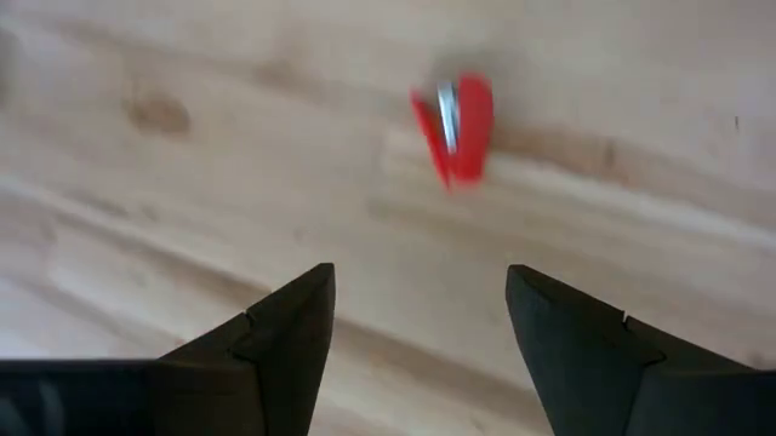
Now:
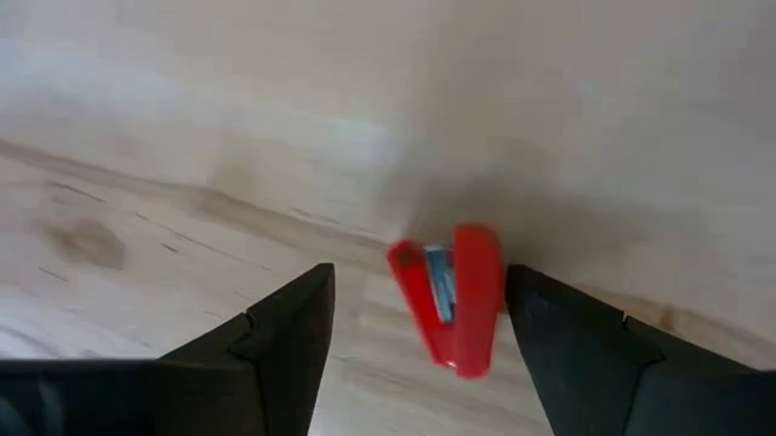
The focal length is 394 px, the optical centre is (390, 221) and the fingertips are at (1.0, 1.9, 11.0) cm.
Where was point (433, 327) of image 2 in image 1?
[443, 150]
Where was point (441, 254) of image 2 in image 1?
[452, 90]
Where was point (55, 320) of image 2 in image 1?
[126, 187]
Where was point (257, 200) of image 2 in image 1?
[305, 69]
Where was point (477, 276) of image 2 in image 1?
[474, 120]
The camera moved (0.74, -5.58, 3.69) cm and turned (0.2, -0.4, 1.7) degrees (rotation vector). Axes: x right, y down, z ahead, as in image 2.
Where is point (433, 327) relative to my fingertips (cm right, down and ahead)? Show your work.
Match in image 1: (443, 150)
Lens distortion: small
Corrected for the turn = (443, 150) rotated by (-0.2, 0.4, -1.7) degrees = (444, 150)
Parallax in y = 150 - 327 = -177 px
Pixels from centre = 150 - 221 = -71 px
Depth = (focal length * move down - pixels from centre * move ahead) / parallax = (394 * (-5.58) - (-71) * 3.69) / (-177) = (-2198.52 - (-261.99)) / (-177) = -1936.53 / (-177) = 10.9 cm
Right of the camera = (x - centre x) * depth / focal length = (433 - 390) * 10.9 / 394 = 1.2 cm
Down from the camera = (y - centre y) * depth / focal length = (327 - 221) * 10.9 / 394 = 2.9 cm
Offset = (right, down, depth) - fingertips = (1.2, 2.9, 10.9) - (1.0, 1.9, 11.0) = (0.2, 1.0, -0.1) cm
Between the fingers? maybe
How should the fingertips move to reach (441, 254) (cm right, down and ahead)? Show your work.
Match in image 1: (452, 90)
Lens distortion: small
Corrected for the turn = (452, 90) rotated by (-0.2, 0.4, -1.7) degrees = (451, 90)
Parallax in y = 90 - 254 = -164 px
Pixels from centre = 90 - 221 = -131 px
Depth = (focal length * move down - pixels from centre * move ahead) / parallax = (394 * (-5.58) - (-131) * 3.69) / (-164) = (-2198.52 - (-483.39)) / (-164) = -1715.13 / (-164) = 10.5 cm
Right of the camera = (x - centre x) * depth / focal length = (441 - 390) * 10.5 / 394 = 1.4 cm
Down from the camera = (y - centre y) * depth / focal length = (254 - 221) * 10.5 / 394 = 0.9 cm
Offset = (right, down, depth) - fingertips = (1.4, 0.9, 10.5) - (1.0, 1.9, 11.0) = (0.4, -1.0, -0.5) cm
Between the fingers? maybe
